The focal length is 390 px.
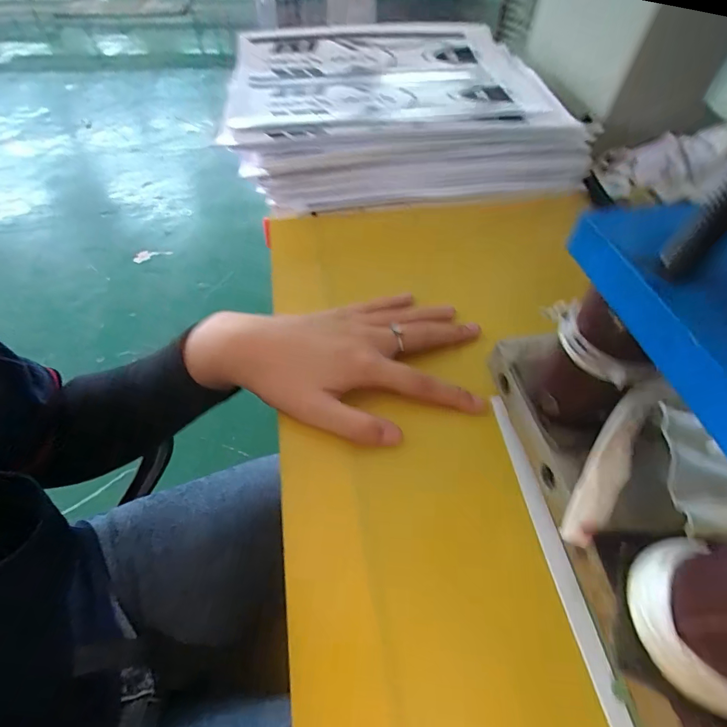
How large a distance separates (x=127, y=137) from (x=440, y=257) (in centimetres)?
255.6

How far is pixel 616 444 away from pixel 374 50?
55.3 centimetres

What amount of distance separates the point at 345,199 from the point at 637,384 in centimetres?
32.1

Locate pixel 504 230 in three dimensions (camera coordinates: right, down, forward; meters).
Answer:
(0.145, -0.135, 0.401)

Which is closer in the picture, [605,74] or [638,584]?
[638,584]

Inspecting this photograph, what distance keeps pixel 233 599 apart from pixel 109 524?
167mm

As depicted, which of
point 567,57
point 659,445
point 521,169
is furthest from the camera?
point 567,57

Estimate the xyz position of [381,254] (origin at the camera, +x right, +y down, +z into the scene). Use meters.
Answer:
(0.019, -0.119, 0.429)

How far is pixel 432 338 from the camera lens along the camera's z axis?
28.0cm

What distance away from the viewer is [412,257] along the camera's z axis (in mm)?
433

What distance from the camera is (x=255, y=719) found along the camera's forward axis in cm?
34.3

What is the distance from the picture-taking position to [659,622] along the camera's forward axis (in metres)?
0.141

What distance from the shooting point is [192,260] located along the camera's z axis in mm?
1660

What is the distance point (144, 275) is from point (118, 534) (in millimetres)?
1472

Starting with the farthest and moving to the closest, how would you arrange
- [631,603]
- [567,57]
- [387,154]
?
[567,57] > [387,154] > [631,603]

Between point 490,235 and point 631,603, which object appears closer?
point 631,603

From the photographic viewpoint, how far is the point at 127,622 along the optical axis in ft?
1.202

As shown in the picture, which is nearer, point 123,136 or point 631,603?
point 631,603

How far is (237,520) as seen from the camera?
0.431m

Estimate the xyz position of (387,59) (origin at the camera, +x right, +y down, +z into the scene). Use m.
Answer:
(0.031, -0.388, 0.501)

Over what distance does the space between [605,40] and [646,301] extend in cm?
92.7

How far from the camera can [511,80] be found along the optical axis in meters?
0.480

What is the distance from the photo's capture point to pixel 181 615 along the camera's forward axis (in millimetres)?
381
